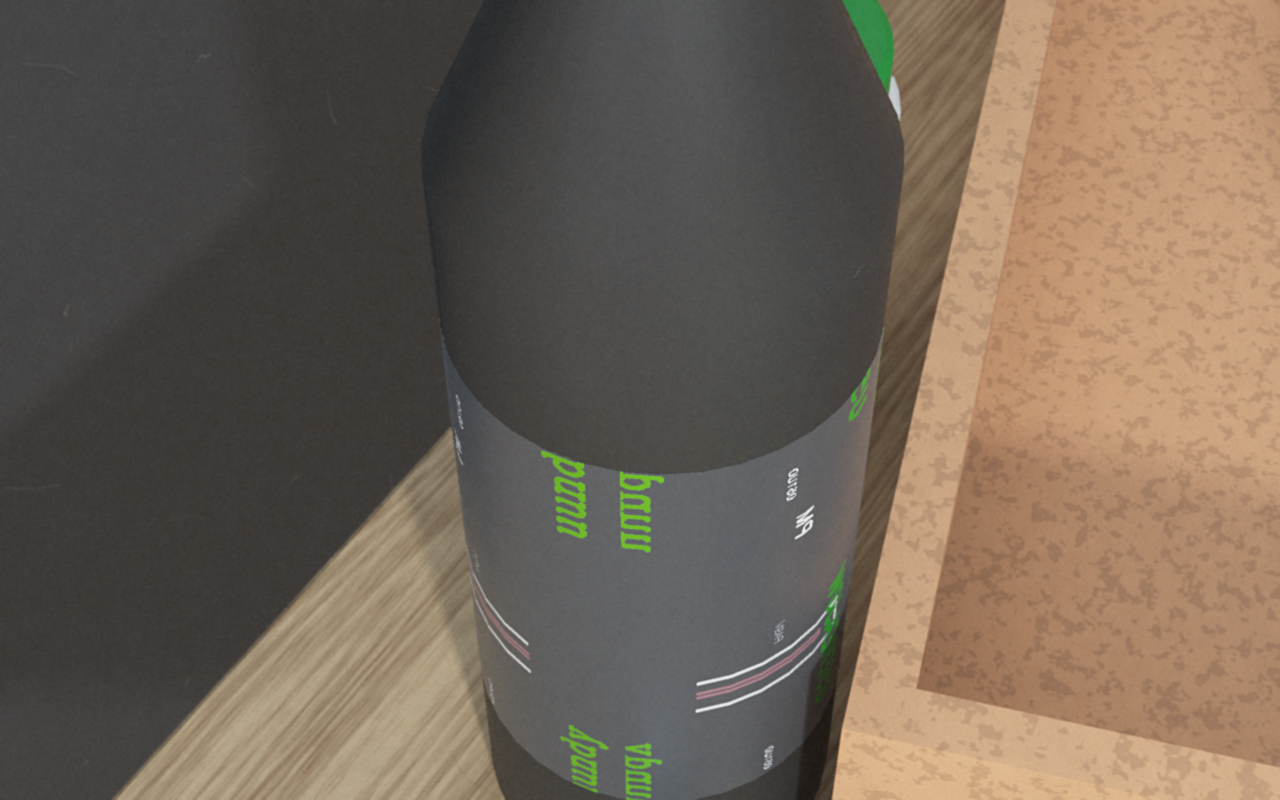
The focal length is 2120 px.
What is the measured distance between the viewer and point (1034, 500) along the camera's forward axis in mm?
513

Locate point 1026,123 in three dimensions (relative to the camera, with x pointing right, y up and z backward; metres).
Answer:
(0.090, 0.064, -0.491)

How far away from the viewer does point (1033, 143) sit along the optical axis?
0.59 metres

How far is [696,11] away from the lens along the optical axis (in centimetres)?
28.8

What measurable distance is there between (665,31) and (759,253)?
1.46 inches

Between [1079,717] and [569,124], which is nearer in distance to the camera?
[569,124]

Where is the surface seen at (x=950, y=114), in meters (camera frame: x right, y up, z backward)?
(0.088, 0.081, -0.603)

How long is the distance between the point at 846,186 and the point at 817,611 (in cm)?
10.7

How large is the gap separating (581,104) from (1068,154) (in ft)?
1.04

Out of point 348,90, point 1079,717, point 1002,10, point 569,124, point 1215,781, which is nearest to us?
point 569,124

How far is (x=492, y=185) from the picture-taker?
0.31 metres

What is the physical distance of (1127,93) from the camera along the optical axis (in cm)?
60.1

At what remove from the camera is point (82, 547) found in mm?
769

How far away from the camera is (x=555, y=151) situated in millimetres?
301

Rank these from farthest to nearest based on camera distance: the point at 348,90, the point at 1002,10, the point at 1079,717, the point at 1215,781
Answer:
the point at 348,90 → the point at 1002,10 → the point at 1079,717 → the point at 1215,781

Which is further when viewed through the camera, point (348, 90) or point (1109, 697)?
point (348, 90)

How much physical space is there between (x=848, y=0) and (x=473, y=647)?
17.1cm

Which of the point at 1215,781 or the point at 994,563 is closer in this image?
the point at 1215,781

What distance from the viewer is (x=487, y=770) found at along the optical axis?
18.64 inches

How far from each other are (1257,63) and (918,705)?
292 millimetres

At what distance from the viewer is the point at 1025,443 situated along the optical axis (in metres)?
0.52

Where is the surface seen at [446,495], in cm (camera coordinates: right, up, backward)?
(-4.8, -2.3, -52.1)

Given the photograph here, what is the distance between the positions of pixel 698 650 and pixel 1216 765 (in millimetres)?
97
